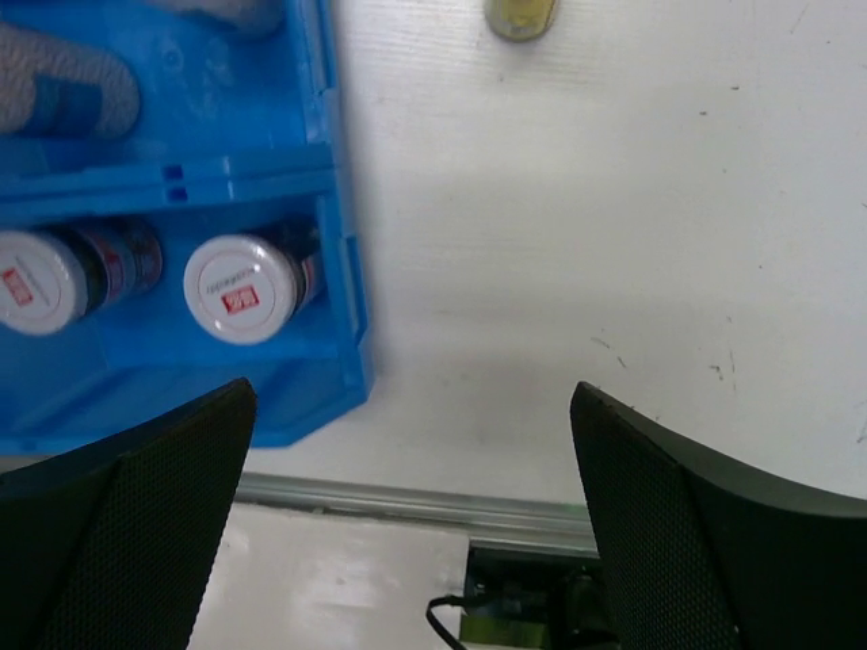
> Judging by the image, how wide do you think the bottle near (x=248, y=283) is?
2.3 in
> I'd like to know the distance between the blue bin near (x=278, y=168) and the bottle near (x=248, y=283).
2.5 in
> How far into the scene is the blue bin near (x=278, y=168), counting from the camera?
10.9 in
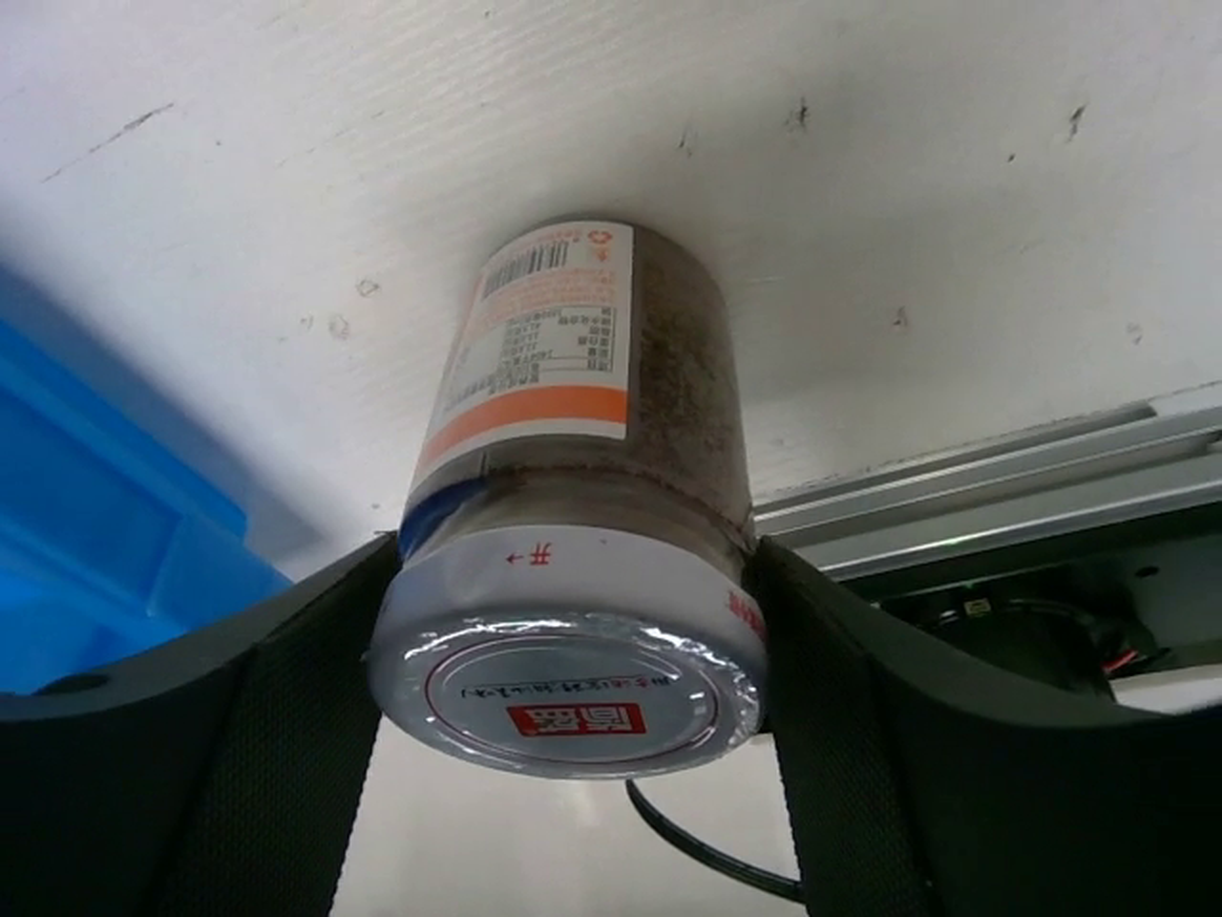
> Judging by the image, how wide do you think the cylinder is?
2.2 in
> I'd like to know the distance between the cylinder near (x=569, y=629) and the blue bin near (x=125, y=554).
5.3 in
> How far into the scene is the cylinder, counting from the camera?
3.8 in
